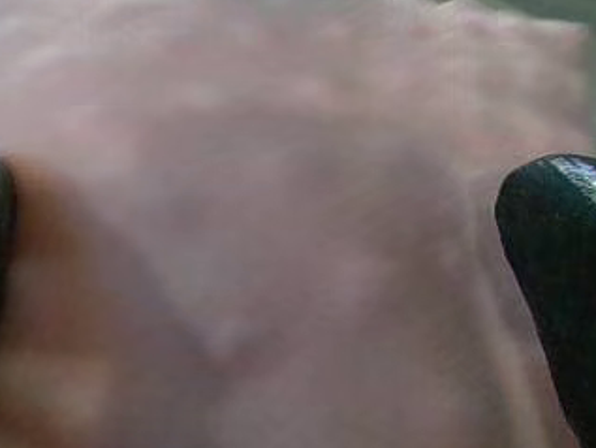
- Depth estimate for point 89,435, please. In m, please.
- Relative to the camera, point 89,435 sits at a depth of 0.088 meters.
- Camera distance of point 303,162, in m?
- In this image, the depth of point 303,162 is roughly 0.119 meters.
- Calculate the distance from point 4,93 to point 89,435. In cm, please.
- The distance separating point 4,93 and point 89,435 is roughly 6.5 centimeters.
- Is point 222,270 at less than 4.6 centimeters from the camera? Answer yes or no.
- No
